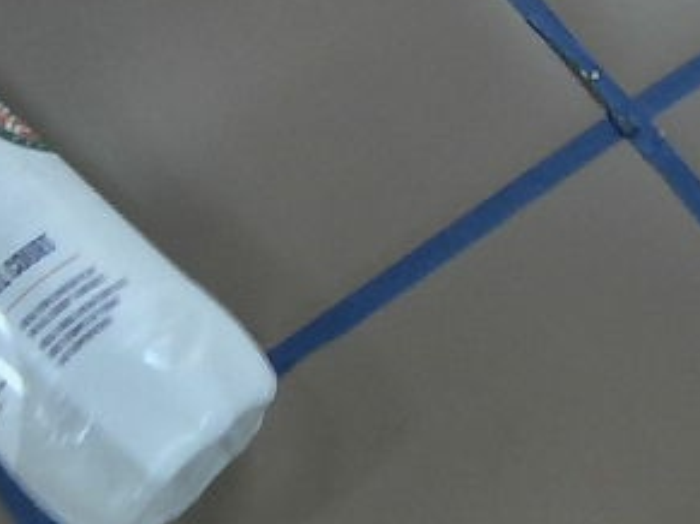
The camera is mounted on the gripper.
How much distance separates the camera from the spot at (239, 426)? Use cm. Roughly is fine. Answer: 31
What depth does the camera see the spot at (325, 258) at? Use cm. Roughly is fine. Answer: 38
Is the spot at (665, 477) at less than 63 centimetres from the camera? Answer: Yes
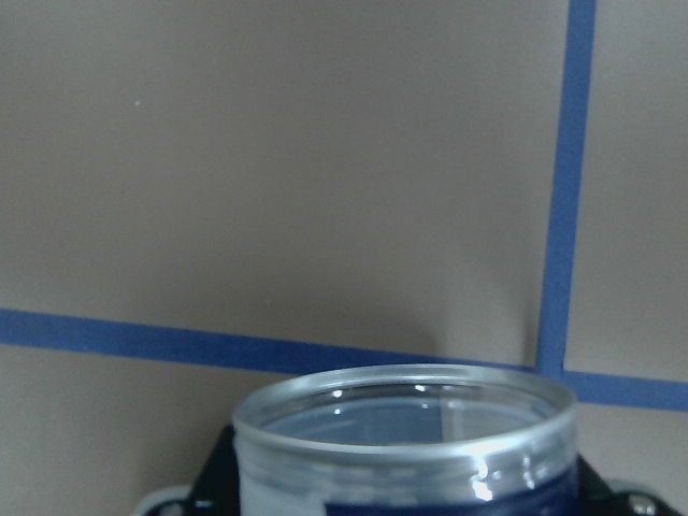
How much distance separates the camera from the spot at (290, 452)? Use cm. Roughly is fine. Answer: 12
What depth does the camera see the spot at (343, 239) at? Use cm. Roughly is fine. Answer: 15
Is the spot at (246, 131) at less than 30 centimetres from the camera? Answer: Yes
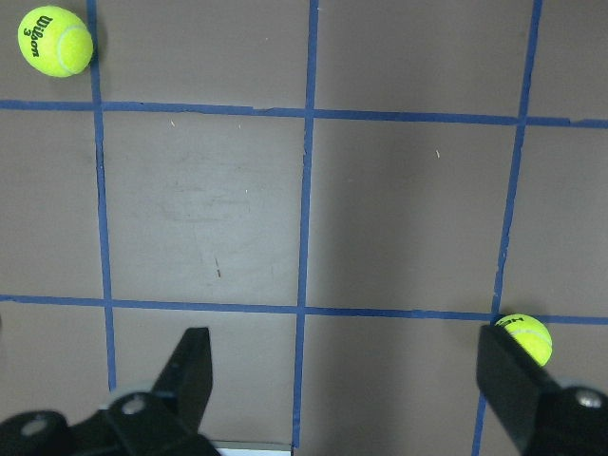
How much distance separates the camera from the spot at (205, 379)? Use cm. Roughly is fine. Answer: 14
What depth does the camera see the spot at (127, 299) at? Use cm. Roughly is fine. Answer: 55
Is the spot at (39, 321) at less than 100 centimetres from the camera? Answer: Yes
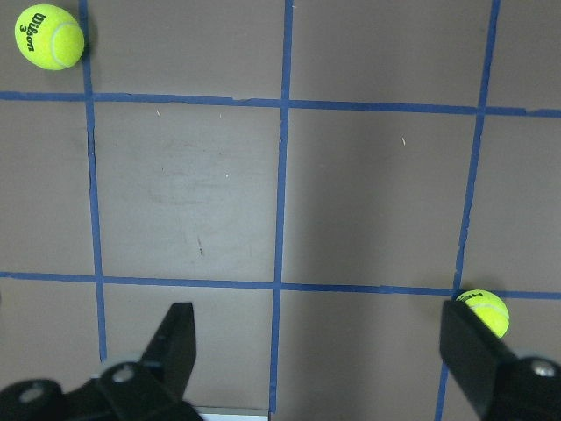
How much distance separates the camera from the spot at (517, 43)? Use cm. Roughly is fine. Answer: 49
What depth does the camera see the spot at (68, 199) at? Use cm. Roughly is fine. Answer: 53
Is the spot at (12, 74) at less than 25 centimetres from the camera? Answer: No
